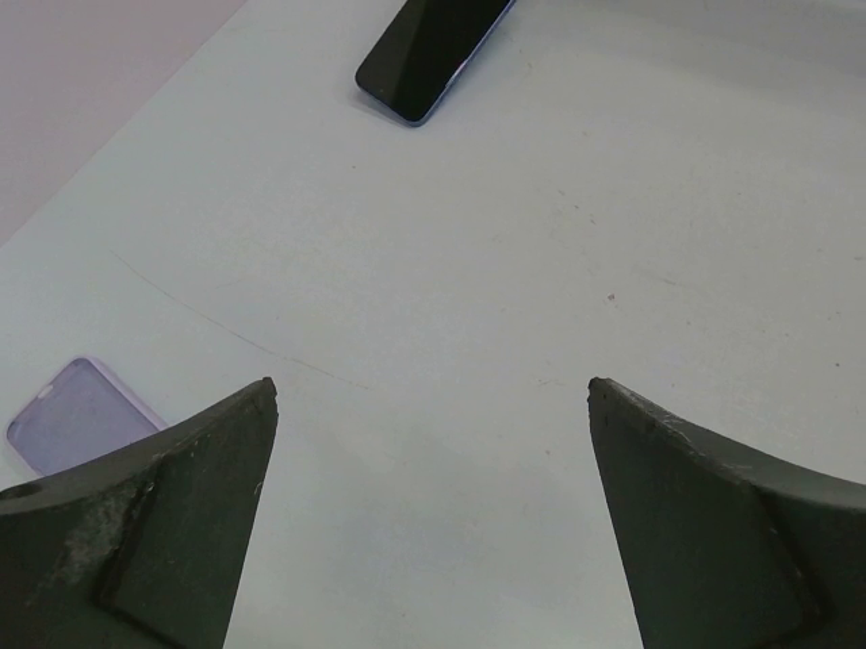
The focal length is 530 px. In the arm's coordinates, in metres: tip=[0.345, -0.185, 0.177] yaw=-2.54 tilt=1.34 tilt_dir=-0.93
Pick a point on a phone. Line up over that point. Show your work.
Phone: at (435, 37)
Where the gripper would land: (491, 487)
Error right in the image ≈ -0.025 m
Error up in the image ≈ 0.364 m
Image right, in the arm's axes = (cos(yaw), sin(yaw)) = (cos(-2.54), sin(-2.54)) = (-0.824, -0.566)
Image up, in the arm's axes = (-sin(yaw), cos(yaw)) = (0.566, -0.824)
Move = error right × image right + error up × image up = -0.025 × (-0.824, -0.566) + 0.364 × (0.566, -0.824) = (0.227, -0.286) m
Goal = tip + move = (0.345, -0.185) + (0.227, -0.286) = (0.572, -0.471) m
Length of the move = √(0.227² + (-0.286)²) = 0.365 m
Lined up before moving (within 0.02 m)? 0.365 ≥ 0.02, so no
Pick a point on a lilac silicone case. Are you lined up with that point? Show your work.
Lilac silicone case: at (85, 415)
Where the gripper would land: (491, 487)
Error right in the image ≈ -0.270 m
Error up in the image ≈ 0.056 m
Image right, in the arm's axes = (cos(yaw), sin(yaw)) = (cos(-2.54), sin(-2.54)) = (-0.824, -0.566)
Image up, in the arm's axes = (-sin(yaw), cos(yaw)) = (0.566, -0.824)
Move = error right × image right + error up × image up = -0.270 × (-0.824, -0.566) + 0.056 × (0.566, -0.824) = (0.254, 0.107) m
Goal = tip + move = (0.345, -0.185) + (0.254, 0.107) = (0.599, -0.078) m
Length of the move = √(0.254² + 0.107²) = 0.276 m
Lined up (within 0.02 m)? 0.276 ≥ 0.02, so no
